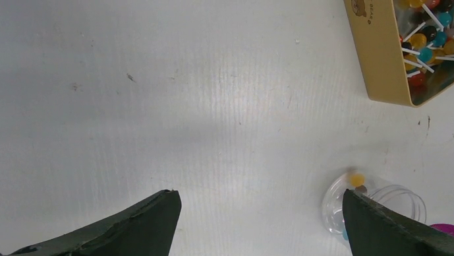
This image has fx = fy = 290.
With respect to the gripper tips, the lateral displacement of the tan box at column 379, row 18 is 9.3 cm to the right.
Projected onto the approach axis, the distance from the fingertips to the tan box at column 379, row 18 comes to 14.9 cm.
